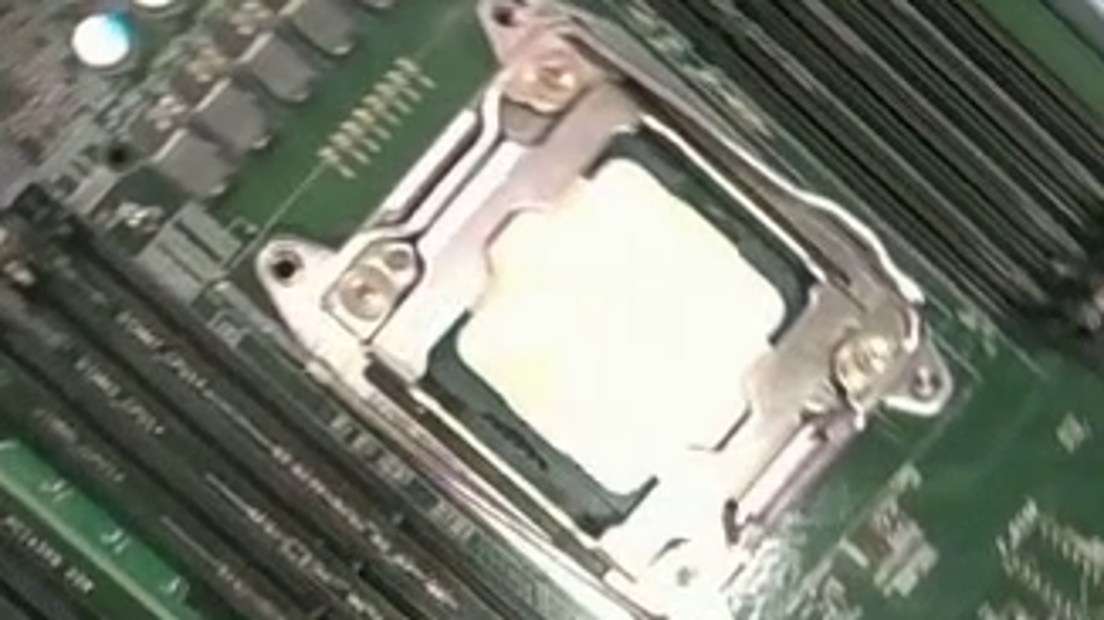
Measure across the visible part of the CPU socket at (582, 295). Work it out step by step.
True span ≈ 8.3 cm
Opposite edges: (421, 161), (808, 485)
Span in the image = sqrt((808 - 421)^2 + (485 - 161)^2) = 505 px
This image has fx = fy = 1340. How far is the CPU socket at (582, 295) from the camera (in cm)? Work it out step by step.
Depth = focal length * true span / span in the image = 1340 * 8.3 / 505 = 22.0 cm
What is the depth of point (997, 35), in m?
0.221
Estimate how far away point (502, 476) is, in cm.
21.7
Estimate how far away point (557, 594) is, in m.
0.222
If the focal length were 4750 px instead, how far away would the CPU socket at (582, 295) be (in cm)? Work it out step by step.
Depth = focal length * true span / span in the image = 4750 * 8.3 / 505 = 78.1 cm
